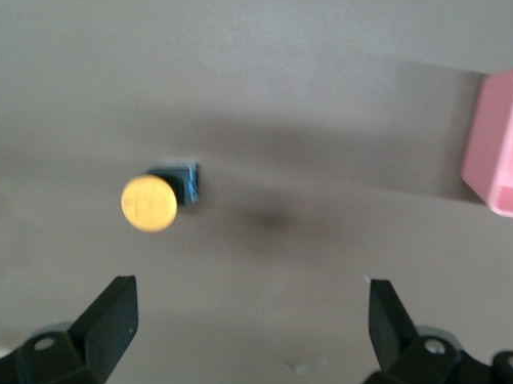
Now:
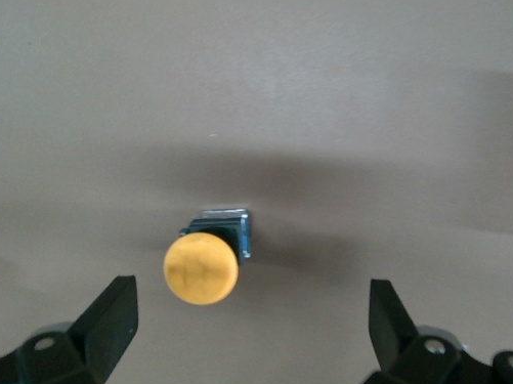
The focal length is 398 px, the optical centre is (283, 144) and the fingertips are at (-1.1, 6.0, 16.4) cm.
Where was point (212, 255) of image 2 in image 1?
[157, 193]
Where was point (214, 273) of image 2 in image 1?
[158, 207]
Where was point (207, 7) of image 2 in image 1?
out of view
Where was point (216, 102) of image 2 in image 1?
[174, 74]
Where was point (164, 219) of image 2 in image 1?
[129, 167]
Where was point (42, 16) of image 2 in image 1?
out of view
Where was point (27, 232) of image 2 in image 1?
[18, 173]
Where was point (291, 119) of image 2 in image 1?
[234, 91]
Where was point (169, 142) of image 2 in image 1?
[134, 105]
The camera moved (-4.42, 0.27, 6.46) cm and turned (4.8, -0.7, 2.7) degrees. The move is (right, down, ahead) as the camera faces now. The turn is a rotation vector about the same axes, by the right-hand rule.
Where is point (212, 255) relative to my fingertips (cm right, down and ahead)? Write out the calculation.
In image 1: (157, 193)
Lens distortion: small
Without the rotation = (157, 193) rotated by (-4.8, 0.7, -2.7) degrees = (164, 233)
Shift in x = 164 − 212 = -48 px
Pixels from centre = 164 − 283 = -119 px
Depth = (focal length × move right − pixels from centre × move ahead) ÷ shift = (398 × (-4.42) − (-119) × 6.46) ÷ (-48) = (-1759.16 − (-768.74)) ÷ (-48) = -990.42 ÷ (-48) = 20.6 cm
Right of the camera = (x − centre x) × depth ÷ focal length = (212 − 283) × 20.6 ÷ 398 = -3.7 cm
Down from the camera = (y − centre y) × depth ÷ focal length = (255 − 144) × 20.6 ÷ 398 = 5.7 cm
Offset = (right, down, depth) − fingertips = (-3.7, 5.7, 20.6) − (-1.1, 6.0, 16.4) = (-2.6, -0.3, 4.2) cm
Between the fingers? no
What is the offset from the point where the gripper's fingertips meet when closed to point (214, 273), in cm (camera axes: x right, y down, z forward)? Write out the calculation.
In image 1: (158, 207)
Lens distortion: small
Without the rotation = (158, 207) rotated by (-4.8, 0.7, -2.7) degrees = (165, 247)
Shift in x = 165 − 214 = -49 px
Pixels from centre = 165 − 283 = -118 px
Depth = (focal length × move right − pixels from centre × move ahead) ÷ shift = (398 × (-4.42) − (-118) × 6.46) ÷ (-49) = (-1759.16 − (-762.28)) ÷ (-49) = -996.88 ÷ (-49) = 20.3 cm
Right of the camera = (x − centre x) × depth ÷ focal length = (214 − 283) × 20.3 ÷ 398 = -3.5 cm
Down from the camera = (y − centre y) × depth ÷ focal length = (273 − 144) × 20.3 ÷ 398 = 6.6 cm
Offset = (right, down, depth) − fingertips = (-3.5, 6.6, 20.3) − (-1.1, 6.0, 16.4) = (-2.4, 0.6, 3.9) cm
Between the fingers? no
